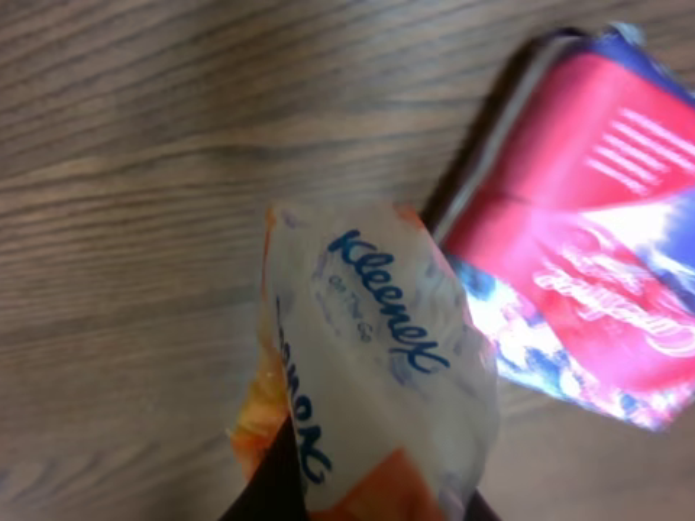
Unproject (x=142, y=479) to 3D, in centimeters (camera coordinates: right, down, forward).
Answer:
(-12.8, 13.7, 29.0)

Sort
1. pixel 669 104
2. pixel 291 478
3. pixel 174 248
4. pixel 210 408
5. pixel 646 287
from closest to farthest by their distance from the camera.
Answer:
pixel 291 478 < pixel 669 104 < pixel 646 287 < pixel 174 248 < pixel 210 408

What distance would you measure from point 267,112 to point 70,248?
11.2cm

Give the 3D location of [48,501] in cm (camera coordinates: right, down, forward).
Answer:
(-19.1, 15.4, 29.7)

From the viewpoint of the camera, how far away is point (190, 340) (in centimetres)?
24.1

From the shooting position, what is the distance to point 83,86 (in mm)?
182

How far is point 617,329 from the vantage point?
17.7 cm

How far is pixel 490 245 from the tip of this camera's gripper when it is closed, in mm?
95

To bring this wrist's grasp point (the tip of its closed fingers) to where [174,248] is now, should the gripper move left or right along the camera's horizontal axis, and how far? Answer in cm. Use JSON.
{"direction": "left", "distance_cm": 7.9}

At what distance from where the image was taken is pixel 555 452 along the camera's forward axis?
0.965 feet

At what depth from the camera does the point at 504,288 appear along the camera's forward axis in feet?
0.55

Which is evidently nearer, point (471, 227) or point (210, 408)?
point (471, 227)

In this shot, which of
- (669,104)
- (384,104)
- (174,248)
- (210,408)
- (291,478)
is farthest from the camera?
(210,408)

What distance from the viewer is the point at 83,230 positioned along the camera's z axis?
21.0 centimetres

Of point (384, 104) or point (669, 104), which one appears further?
point (384, 104)

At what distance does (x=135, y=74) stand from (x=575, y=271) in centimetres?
18.0

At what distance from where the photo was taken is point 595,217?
0.15 m

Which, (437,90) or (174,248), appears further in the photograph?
(174,248)

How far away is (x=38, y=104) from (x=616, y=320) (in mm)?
238

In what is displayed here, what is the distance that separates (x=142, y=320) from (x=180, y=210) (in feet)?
0.21

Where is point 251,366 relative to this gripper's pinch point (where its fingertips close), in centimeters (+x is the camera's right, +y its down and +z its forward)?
(-5.0, 2.3, 15.6)

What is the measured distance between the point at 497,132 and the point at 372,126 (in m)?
0.05

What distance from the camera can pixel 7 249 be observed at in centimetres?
21.3

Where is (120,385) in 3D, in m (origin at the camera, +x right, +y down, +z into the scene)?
(-0.123, 0.068, 0.254)

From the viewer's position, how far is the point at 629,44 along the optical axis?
138 mm

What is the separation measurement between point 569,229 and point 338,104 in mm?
99

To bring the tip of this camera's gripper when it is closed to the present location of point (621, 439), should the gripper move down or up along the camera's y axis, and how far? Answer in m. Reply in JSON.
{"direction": "down", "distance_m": 0.078}
